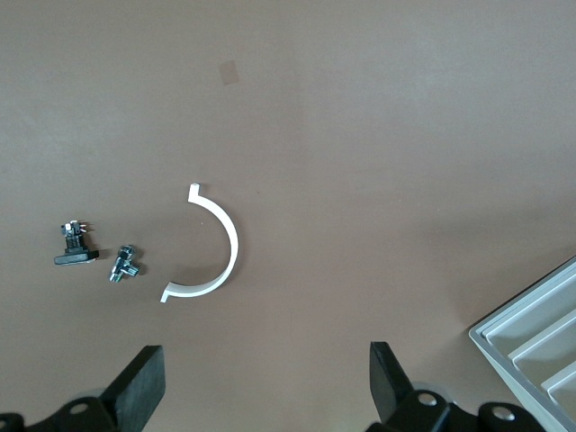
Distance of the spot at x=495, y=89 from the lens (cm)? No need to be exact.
51 centimetres
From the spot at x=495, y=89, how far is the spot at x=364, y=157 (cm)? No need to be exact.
21 centimetres
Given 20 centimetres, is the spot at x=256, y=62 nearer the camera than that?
no
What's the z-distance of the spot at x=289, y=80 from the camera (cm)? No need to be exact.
50 centimetres
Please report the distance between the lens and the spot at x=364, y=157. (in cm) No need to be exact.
52 centimetres
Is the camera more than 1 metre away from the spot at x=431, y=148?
no
